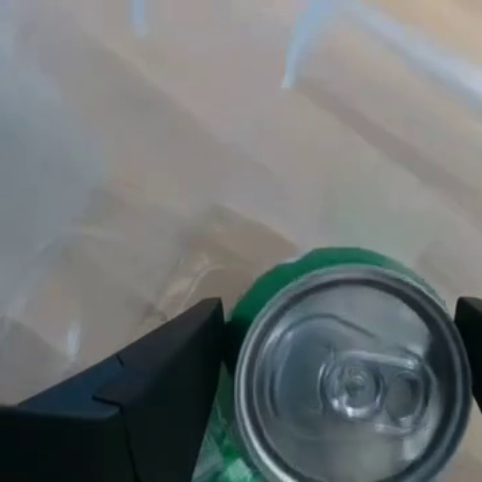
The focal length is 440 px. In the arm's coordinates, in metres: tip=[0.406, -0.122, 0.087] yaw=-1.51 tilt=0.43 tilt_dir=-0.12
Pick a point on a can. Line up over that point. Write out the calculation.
Can: pixel (351, 367)
Going straight down, the gripper lands at: (345, 316)
Gap right in the image ~ -0.002 m
Gap up in the image ~ -0.009 m
Image right, in the arm's axes = (cos(yaw), sin(yaw)) = (cos(-1.51), sin(-1.51)) = (0.061, -0.998)
Image up, in the arm's axes = (-sin(yaw), cos(yaw)) = (0.998, 0.061)
Move = gap right * image right + gap up * image up = -0.002 * (0.061, -0.998) + (-0.009) * (0.998, 0.061) = (-0.009, 0.001) m
Goal = tip + move = (0.406, -0.122) + (-0.009, 0.001) = (0.397, -0.121) m
Length of the move = sqrt((-0.009)**2 + 0.001**2) = 0.009 m
Lined up to begin with (within 0.02 m)? 0.009 < 0.02, so yes
